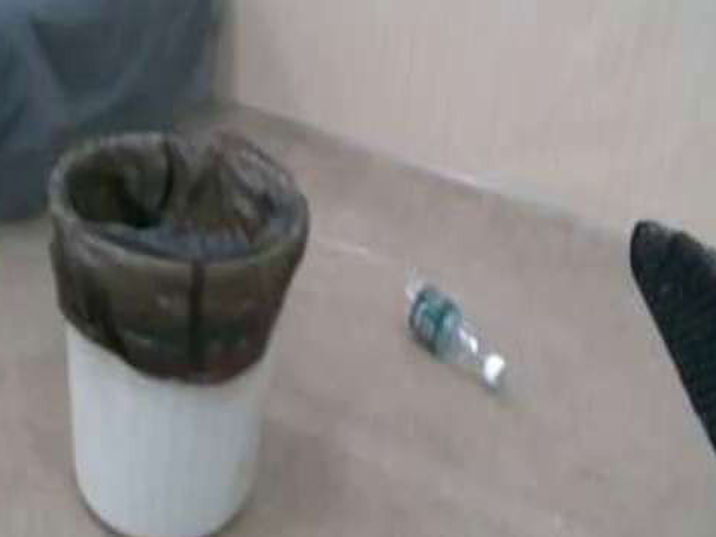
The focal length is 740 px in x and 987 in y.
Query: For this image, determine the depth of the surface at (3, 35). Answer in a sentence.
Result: I'd say 1.043 m.
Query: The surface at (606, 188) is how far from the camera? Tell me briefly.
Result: Looks like 1.658 m.
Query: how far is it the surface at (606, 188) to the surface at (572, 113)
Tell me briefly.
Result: Somewhere around 0.142 m.
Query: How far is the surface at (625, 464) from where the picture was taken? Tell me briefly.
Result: Maybe 1.029 m.
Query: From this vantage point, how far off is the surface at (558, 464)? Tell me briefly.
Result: About 1.011 m.
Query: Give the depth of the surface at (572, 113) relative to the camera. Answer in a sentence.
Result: The depth is 1.628 m.
